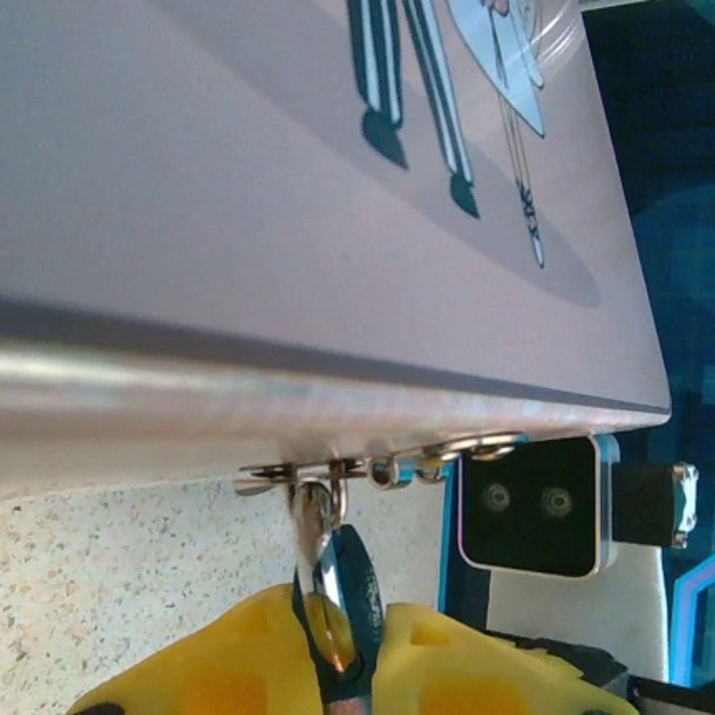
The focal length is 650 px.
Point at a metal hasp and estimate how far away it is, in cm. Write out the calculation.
Pixel: (337, 606)
Endpoints: (305, 632), (382, 616)
Apparent span = √((382 − 305)² + (632 − 616)²) = 79 px
Physical span ≈ 1.0 cm
Depth = focal length × physical span / apparent span = 650 × 1.0 / 79 = 8.2 cm
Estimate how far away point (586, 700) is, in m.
0.064
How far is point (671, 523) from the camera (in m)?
0.176
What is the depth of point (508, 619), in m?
0.195
